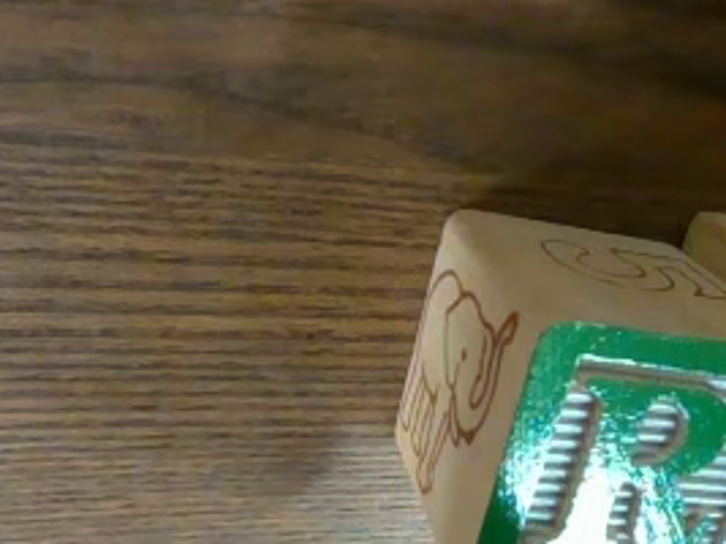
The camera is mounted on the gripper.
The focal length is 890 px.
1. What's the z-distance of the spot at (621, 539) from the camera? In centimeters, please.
roughly 7.9 centimeters
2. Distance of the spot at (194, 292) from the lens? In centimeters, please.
roughly 9.8 centimeters
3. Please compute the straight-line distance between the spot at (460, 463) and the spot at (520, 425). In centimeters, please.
roughly 1.1 centimeters
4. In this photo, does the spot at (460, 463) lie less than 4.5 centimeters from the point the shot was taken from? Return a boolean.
false
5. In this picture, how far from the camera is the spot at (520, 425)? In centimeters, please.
roughly 7.5 centimeters
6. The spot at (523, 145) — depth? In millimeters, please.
roughly 98 millimeters
